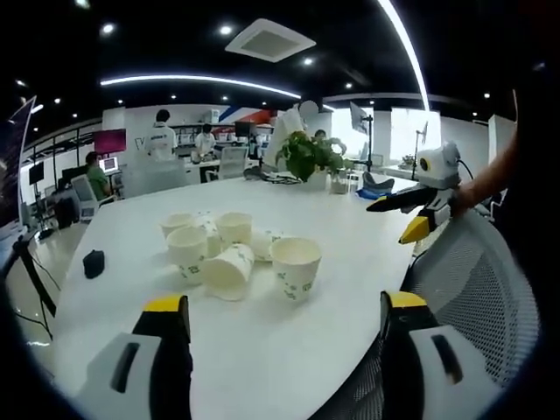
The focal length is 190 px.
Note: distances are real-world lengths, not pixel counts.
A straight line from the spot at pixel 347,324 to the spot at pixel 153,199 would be 1.0 m long.
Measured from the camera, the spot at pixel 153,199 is 0.8 m away.
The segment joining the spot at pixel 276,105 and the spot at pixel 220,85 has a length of 2.3 m.
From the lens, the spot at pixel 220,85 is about 4.0 m away.
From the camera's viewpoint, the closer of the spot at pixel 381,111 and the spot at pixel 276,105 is the spot at pixel 381,111.
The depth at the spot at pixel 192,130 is 4.5 m.
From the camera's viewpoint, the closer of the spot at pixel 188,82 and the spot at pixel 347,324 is the spot at pixel 347,324.
